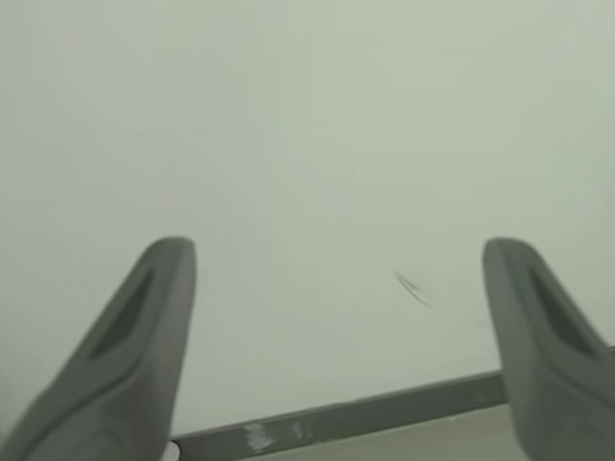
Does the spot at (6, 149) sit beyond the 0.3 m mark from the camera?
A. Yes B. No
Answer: A
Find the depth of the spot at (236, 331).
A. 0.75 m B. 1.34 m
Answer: A
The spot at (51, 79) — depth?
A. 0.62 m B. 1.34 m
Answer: A
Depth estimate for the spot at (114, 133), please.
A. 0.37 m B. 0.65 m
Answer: B
